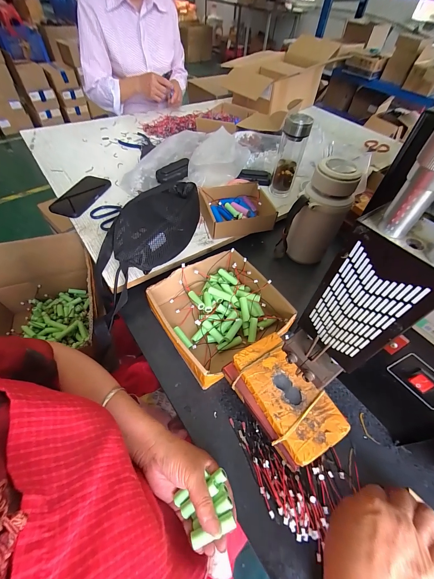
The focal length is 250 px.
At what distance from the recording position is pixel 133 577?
17.9cm

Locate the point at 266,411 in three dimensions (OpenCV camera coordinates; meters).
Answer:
(0.063, 0.154, 0.315)

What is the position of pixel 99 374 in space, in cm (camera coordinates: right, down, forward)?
(-16.8, 12.2, 35.6)

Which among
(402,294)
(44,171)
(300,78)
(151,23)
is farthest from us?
(151,23)

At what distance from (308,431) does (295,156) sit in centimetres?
66.3

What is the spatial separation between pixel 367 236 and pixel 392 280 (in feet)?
0.105

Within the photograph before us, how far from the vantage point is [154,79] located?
97.2 cm

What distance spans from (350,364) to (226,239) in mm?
436

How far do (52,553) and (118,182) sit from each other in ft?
2.480

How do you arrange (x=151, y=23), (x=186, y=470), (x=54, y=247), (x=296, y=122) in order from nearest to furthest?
1. (x=186, y=470)
2. (x=296, y=122)
3. (x=54, y=247)
4. (x=151, y=23)

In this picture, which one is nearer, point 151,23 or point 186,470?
point 186,470

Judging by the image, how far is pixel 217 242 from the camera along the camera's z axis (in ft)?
1.936

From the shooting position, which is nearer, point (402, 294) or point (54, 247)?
point (402, 294)

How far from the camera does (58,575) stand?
0.152 metres

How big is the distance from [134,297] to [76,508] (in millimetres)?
368

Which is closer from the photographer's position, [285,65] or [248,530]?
[248,530]

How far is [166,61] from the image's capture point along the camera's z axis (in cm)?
104.1

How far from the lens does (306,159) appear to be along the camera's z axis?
0.822m

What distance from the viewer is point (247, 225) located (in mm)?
586

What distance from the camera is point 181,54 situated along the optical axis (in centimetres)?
123.4

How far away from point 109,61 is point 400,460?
61.02 inches

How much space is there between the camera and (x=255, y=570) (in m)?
0.824

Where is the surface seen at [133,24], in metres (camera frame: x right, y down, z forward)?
(-0.343, -1.087, 1.019)
